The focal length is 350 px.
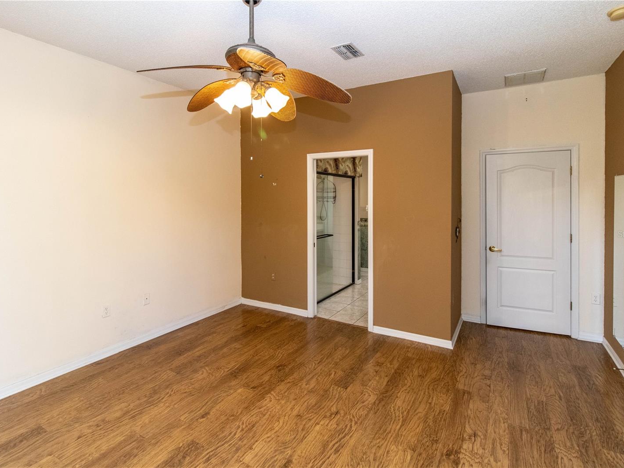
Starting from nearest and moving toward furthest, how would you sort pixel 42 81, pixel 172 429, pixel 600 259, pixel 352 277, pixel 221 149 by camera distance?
1. pixel 172 429
2. pixel 42 81
3. pixel 600 259
4. pixel 221 149
5. pixel 352 277

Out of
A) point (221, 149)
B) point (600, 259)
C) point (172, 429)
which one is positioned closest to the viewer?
point (172, 429)

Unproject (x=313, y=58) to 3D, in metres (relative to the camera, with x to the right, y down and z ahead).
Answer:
(0.01, -1.55, 3.11)

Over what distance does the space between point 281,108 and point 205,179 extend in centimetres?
235

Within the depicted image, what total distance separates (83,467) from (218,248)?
2.87 m

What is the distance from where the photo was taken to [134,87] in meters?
3.45

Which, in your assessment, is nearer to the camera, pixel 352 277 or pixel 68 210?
pixel 68 210

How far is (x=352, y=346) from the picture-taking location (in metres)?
3.57

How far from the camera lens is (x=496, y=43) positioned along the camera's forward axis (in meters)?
2.82

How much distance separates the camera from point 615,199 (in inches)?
124

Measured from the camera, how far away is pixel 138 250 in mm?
3577

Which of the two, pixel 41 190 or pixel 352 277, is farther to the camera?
pixel 352 277

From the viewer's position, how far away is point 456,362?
320 cm

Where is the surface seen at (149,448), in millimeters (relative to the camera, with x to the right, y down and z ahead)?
(-971, 1280, 2082)

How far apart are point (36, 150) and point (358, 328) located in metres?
3.50

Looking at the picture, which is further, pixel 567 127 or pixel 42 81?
pixel 567 127

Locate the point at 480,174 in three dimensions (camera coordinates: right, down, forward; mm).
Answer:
(1944, -683, 4099)

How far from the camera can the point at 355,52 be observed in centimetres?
296

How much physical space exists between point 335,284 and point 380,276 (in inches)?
74.1

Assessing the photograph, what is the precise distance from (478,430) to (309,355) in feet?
5.06

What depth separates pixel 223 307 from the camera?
15.3ft

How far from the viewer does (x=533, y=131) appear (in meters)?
3.83

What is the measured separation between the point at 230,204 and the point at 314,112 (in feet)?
5.37
